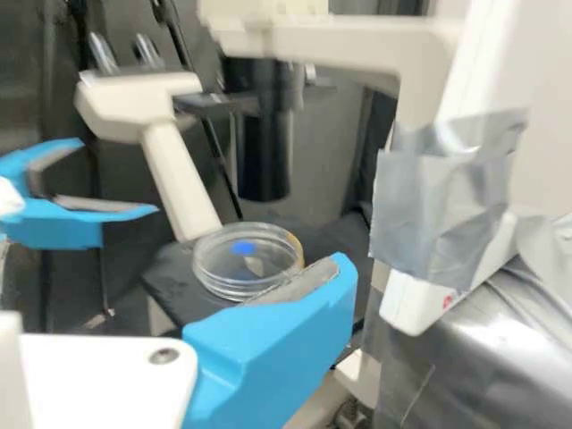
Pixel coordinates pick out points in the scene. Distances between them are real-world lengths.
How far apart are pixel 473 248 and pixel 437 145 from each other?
0.048 meters

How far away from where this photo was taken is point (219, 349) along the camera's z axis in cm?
7.1

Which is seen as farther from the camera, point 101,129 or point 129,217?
point 101,129

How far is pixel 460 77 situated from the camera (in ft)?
0.498

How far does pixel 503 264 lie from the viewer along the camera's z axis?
8.21 inches

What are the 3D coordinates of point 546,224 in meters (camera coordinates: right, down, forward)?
(0.149, 0.006, 0.229)

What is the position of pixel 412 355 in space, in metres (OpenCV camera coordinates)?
(0.060, 0.069, 0.191)

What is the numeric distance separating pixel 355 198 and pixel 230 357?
1115 mm

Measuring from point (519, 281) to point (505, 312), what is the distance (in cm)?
3.2

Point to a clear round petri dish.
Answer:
(247,260)

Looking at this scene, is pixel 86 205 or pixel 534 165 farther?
pixel 534 165

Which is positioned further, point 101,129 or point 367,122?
point 367,122

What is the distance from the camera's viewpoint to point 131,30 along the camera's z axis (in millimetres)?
654

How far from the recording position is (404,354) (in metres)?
0.196

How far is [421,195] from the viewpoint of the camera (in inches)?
6.26

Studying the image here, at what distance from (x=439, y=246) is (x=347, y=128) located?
90.8 cm

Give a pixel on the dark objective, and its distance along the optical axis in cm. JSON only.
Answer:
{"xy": [265, 151], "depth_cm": 28.4}

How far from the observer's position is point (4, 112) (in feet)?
2.134

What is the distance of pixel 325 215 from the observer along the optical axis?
1.113m
